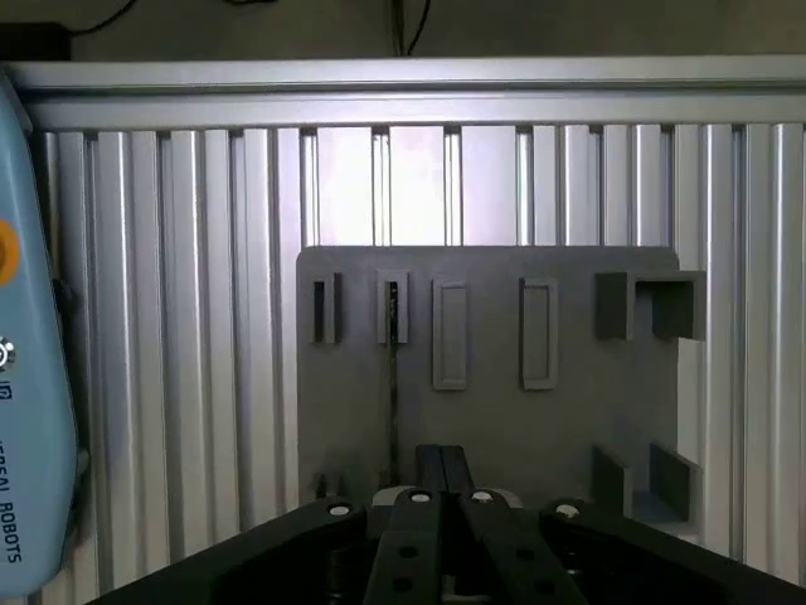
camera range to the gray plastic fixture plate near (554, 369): 10.2 inches
